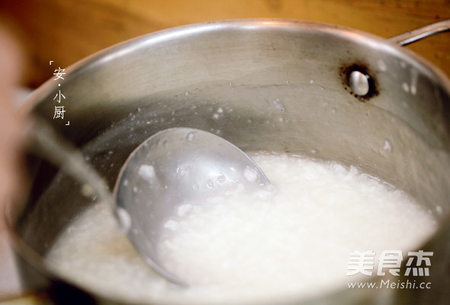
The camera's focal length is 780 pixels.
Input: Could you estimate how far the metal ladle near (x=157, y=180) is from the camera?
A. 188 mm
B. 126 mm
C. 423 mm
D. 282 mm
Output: C. 423 mm
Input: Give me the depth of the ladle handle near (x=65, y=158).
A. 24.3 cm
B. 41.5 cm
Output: B. 41.5 cm
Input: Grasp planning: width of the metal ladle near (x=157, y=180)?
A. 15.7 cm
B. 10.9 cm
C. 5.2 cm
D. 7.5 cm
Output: D. 7.5 cm
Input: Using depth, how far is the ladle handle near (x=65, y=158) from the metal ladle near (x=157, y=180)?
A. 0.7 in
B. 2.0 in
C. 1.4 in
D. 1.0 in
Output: B. 2.0 in
